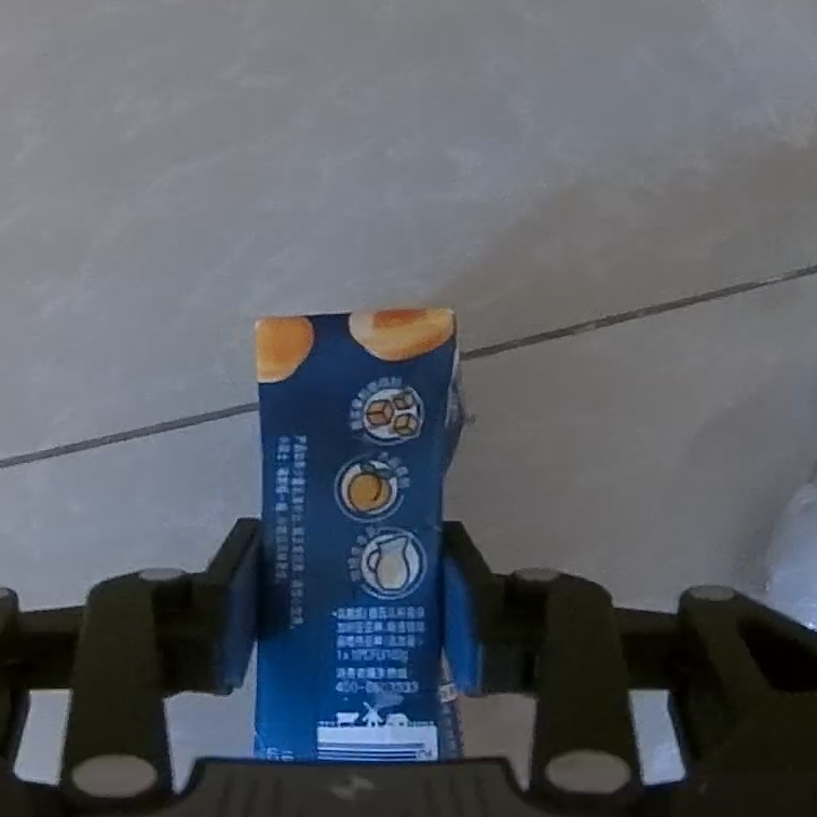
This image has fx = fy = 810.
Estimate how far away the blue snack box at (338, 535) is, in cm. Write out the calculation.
Physical span ≈ 3.0 cm
Endpoints: (263, 535), (438, 535)
Span in pixels = 438 - 263 = 175 px
Depth = focal length * physical span / span in pixels = 810 * 3.0 / 175 = 13.9 cm
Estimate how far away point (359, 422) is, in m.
0.138
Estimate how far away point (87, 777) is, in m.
0.061
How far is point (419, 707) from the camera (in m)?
0.129
